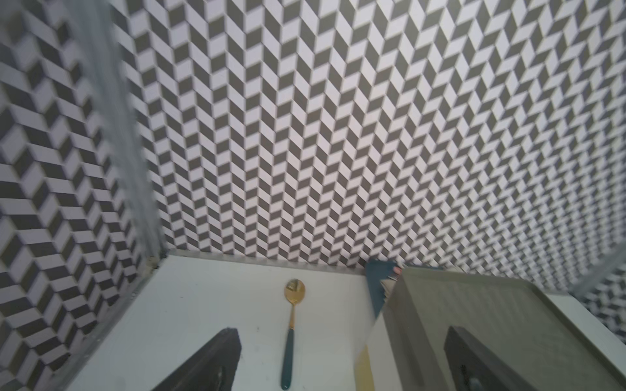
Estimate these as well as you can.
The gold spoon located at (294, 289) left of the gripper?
yes
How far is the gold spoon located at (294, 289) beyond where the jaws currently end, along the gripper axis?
Close to 272 millimetres.
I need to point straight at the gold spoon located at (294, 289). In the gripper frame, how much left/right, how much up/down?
Go 78 millimetres to the left and 258 millimetres down.
